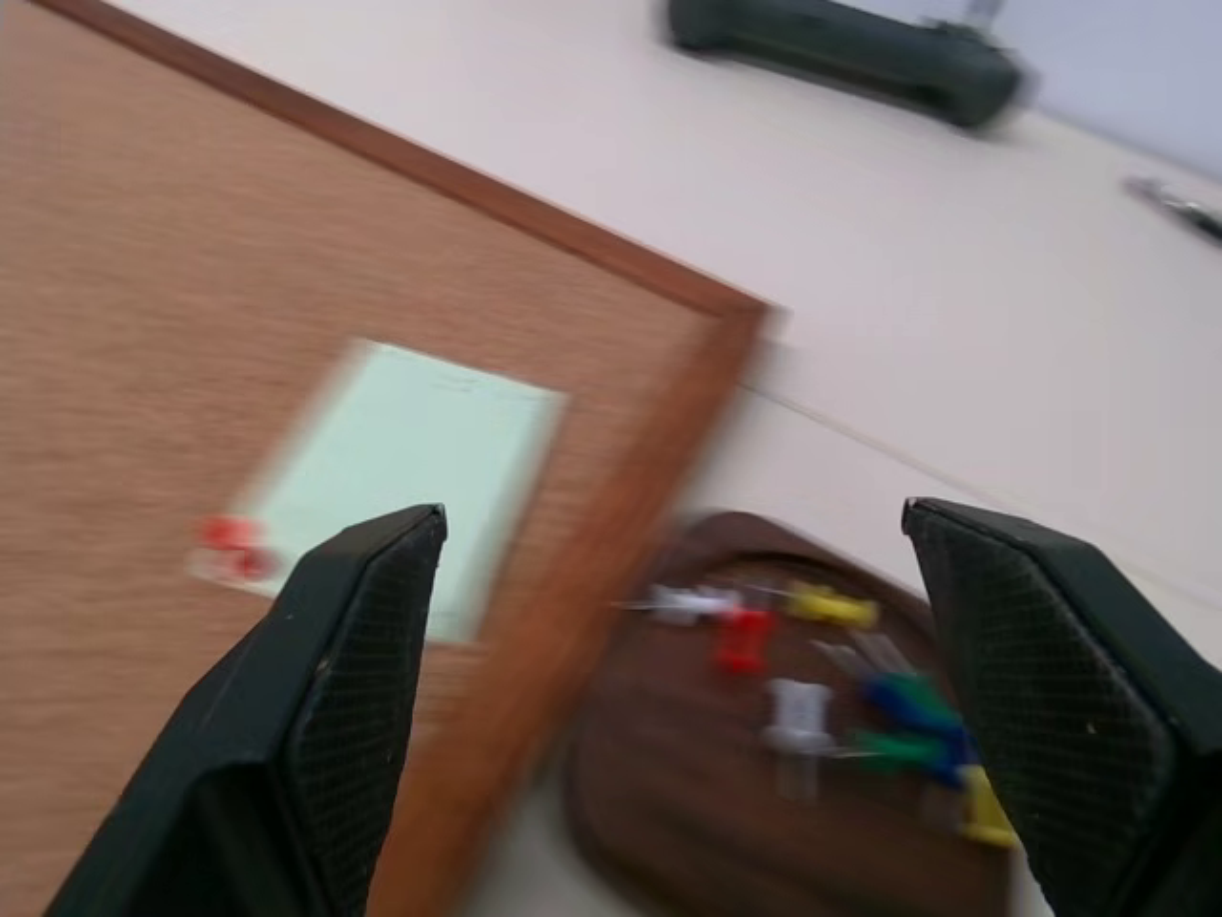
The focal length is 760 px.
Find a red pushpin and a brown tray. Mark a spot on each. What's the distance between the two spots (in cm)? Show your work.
Red pushpin: pixel (745, 629), depth ≈ 16.1 cm
Brown tray: pixel (680, 816), depth ≈ 13.3 cm
Offset in the image plane ≈ 3.2 cm
Depth offset = 16.1 − 13.3 = 2.8 cm
Total distance = √(offset in the image plane² + depth offset²) = √(3.2² + 2.8²) = 4.3 cm
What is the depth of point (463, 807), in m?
0.12
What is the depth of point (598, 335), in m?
0.21
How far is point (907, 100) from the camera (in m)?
0.45
